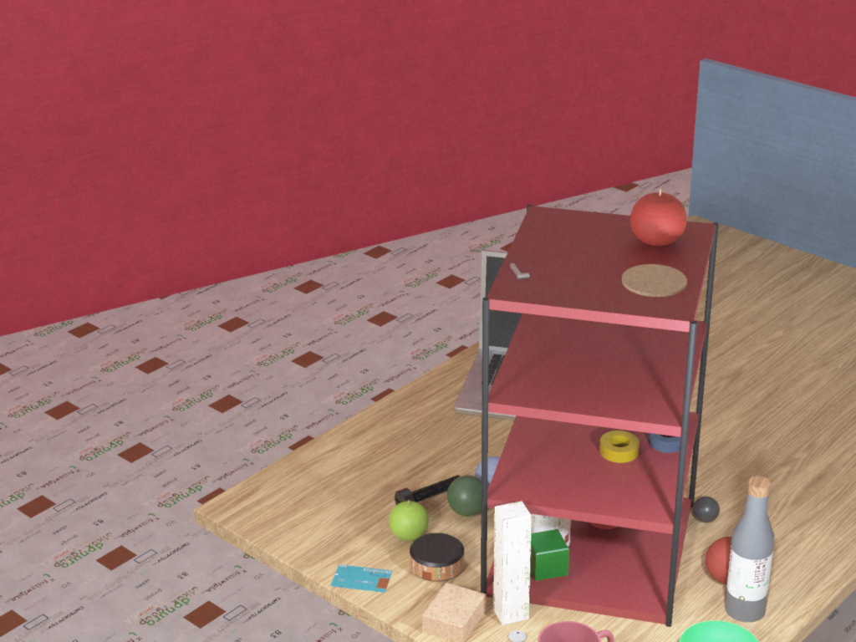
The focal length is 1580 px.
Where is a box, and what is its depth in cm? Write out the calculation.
Location: (512, 563)
Edges: (494, 562), (529, 563)
Size in pixels = sqrt((529 - 494)**2 + (563 - 562)**2) = 35 px
True size ~ 5.1 cm
Depth = focal length * true size / size in pixels = 1580 * 5.1 / 35 = 230.2 cm
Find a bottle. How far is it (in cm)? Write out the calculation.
Location: (751, 557)
Edges: (731, 546), (772, 551)
Size in pixels = sqrt((772 - 731)**2 + (551 - 546)**2) = 41 px
True size ~ 5.8 cm
Depth = focal length * true size / size in pixels = 1580 * 5.8 / 41 = 223.5 cm
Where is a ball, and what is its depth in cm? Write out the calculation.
Location: (466, 496)
Edges: (464, 476), (464, 516)
Size in pixels = 516 - 476 = 40 px
True size ~ 6.4 cm
Depth = focal length * true size / size in pixels = 1580 * 6.4 / 40 = 252.8 cm
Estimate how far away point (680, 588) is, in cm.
239.3
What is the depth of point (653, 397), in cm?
222.0
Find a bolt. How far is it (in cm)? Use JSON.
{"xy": [423, 491], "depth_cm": 257.6}
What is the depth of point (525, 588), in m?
2.30
